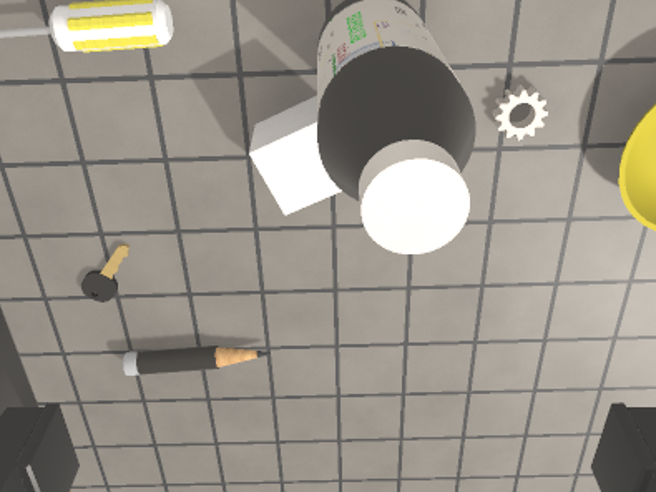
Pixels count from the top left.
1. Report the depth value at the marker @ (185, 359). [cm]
roughly 40.4 cm
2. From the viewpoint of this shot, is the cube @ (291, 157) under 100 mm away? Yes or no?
no
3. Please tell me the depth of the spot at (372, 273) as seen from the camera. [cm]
roughly 38.7 cm
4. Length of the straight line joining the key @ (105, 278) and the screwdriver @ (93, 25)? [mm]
roughly 155 mm
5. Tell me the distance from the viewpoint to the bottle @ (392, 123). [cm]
roughly 18.9 cm
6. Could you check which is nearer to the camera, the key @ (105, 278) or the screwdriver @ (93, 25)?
the screwdriver
